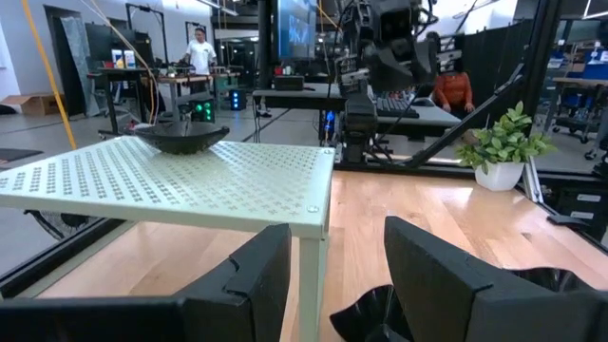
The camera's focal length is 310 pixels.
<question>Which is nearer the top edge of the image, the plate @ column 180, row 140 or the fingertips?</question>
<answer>The plate @ column 180, row 140 is nearer the top of the image than the fingertips.</answer>
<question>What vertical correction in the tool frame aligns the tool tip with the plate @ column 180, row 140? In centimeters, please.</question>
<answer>Move the gripper 2.9 cm down.</answer>
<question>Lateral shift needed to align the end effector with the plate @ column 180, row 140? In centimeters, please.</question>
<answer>15.7 cm left.</answer>
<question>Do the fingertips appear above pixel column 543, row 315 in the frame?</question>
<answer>Yes.</answer>
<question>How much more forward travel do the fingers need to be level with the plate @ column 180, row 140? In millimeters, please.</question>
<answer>251 mm or so.</answer>
